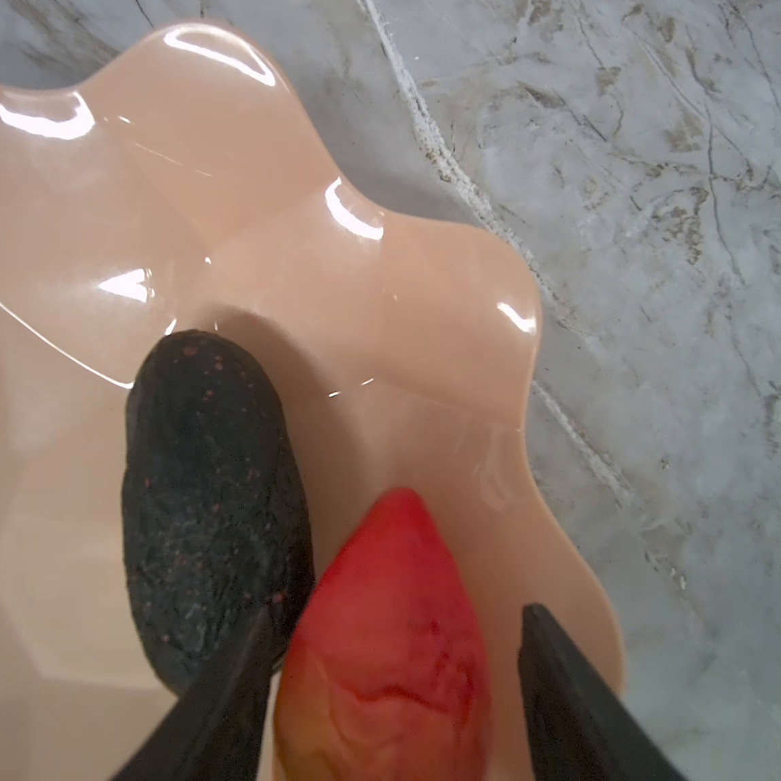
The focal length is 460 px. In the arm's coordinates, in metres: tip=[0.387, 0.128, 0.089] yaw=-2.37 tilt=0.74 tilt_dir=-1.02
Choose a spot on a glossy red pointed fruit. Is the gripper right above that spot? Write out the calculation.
Glossy red pointed fruit: at (391, 644)
Where the gripper would land: (389, 623)
Offset right in the image ≈ 0.000 m
Offset up in the image ≈ -0.004 m
Image right, in the arm's axes = (cos(yaw), sin(yaw)) = (cos(-2.37), sin(-2.37)) = (-0.717, -0.697)
Image up, in the arm's axes = (-sin(yaw), cos(yaw)) = (0.697, -0.717)
Move = offset right × image right + offset up × image up = 0.000 × (-0.717, -0.697) + (-0.004) × (0.697, -0.717) = (-0.003, 0.003) m
Target = tip + move = (0.387, 0.128) + (-0.003, 0.003) = (0.384, 0.131) m
Length of the move = √((-0.003)² + 0.003²) = 0.004 m
Lined up (within 0.02 m)? 0.004 < 0.02, so yes
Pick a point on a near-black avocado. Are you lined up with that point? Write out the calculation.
Near-black avocado: at (211, 517)
Where the gripper would land: (389, 623)
Offset right in the image ≈ -0.040 m
Offset up in the image ≈ 0.019 m
Image right, in the arm's axes = (cos(yaw), sin(yaw)) = (cos(-2.37), sin(-2.37)) = (-0.717, -0.697)
Image up, in the arm's axes = (-sin(yaw), cos(yaw)) = (0.697, -0.717)
Move = offset right × image right + offset up × image up = -0.040 × (-0.717, -0.697) + 0.019 × (0.697, -0.717) = (0.042, 0.014) m
Target = tip + move = (0.387, 0.128) + (0.042, 0.014) = (0.429, 0.142) m
Length of the move = √(0.042² + 0.014²) = 0.044 m
Lined up (within 0.02 m)? 0.044 ≥ 0.02, so no
